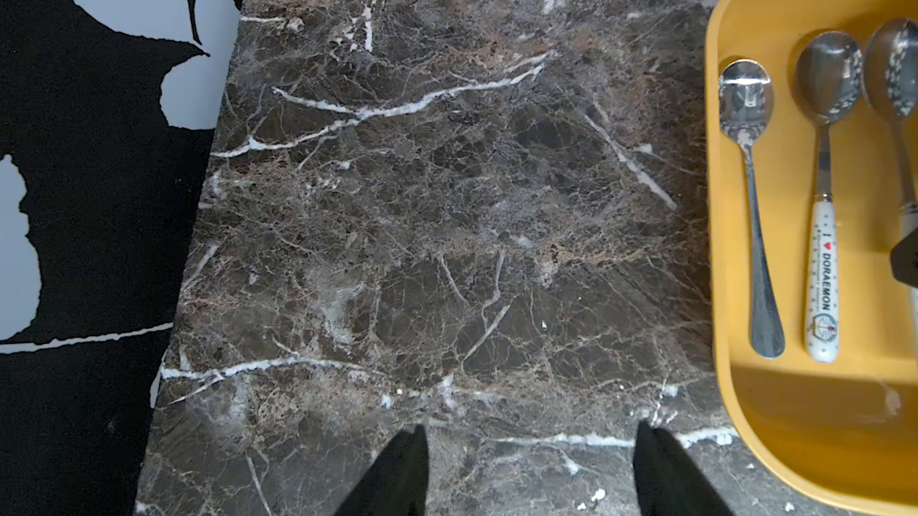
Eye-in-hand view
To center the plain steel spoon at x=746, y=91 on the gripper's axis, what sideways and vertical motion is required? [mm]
right 131 millimeters; up 28 millimeters

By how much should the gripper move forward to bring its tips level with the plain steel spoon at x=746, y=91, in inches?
7.6 inches

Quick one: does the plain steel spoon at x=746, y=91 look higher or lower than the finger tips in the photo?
higher

